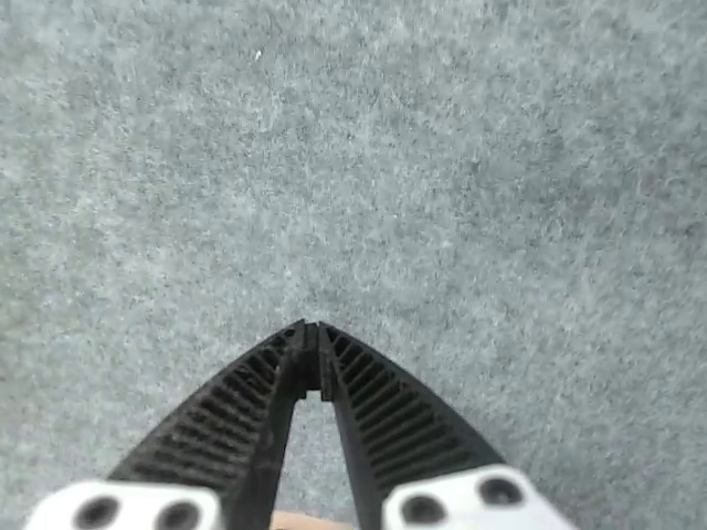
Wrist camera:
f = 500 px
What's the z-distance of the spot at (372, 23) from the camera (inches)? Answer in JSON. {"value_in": 7.1}
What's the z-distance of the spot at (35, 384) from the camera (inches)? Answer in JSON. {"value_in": 9.0}
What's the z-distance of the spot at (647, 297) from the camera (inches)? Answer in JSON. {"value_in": 7.8}
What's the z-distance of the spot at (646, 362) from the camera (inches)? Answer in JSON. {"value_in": 8.1}
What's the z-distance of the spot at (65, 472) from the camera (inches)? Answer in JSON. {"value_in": 9.5}
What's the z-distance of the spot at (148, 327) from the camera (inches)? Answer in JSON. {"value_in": 8.5}
